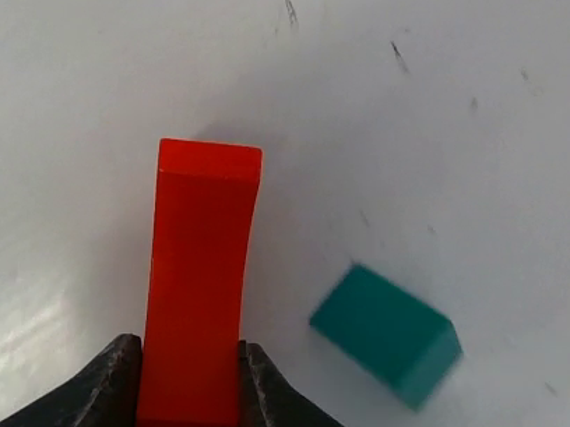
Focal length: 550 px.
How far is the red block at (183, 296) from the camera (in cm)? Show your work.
Physical span ≈ 2.4 cm
Opposite edges: (150, 294), (240, 301)
Apparent span = sqrt((240 - 150)^2 + (301 - 294)^2) = 90 px
Distance = focal length * physical span / apparent span = 550 * 2.4 / 90 = 14.7 cm
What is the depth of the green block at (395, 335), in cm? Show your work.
Physical span ≈ 4.7 cm
Opposite edges: (336, 286), (444, 376)
Apparent span = sqrt((444 - 336)^2 + (376 - 286)^2) = 141 px
Distance = focal length * physical span / apparent span = 550 * 4.7 / 141 = 18.3 cm
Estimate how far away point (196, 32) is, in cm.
16.7
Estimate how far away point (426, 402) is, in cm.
18.4
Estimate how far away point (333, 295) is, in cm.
17.5
